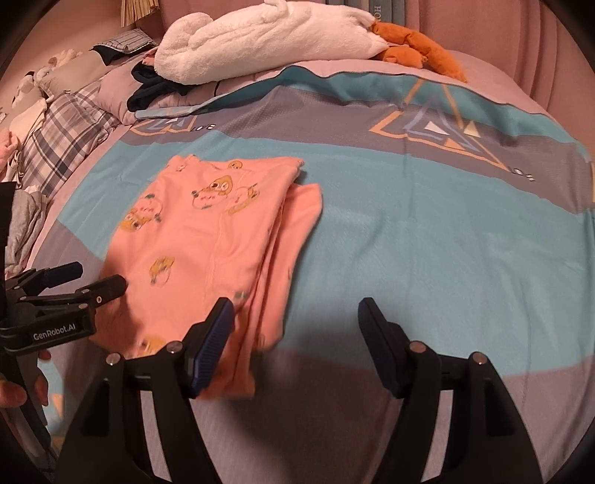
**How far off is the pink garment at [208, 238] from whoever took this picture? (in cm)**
16.8

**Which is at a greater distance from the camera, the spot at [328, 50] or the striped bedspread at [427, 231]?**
spot at [328, 50]

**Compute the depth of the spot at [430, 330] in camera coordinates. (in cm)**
13.2

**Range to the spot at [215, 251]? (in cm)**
15.7

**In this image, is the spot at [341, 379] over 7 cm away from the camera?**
yes

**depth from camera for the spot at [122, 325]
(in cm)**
13.1

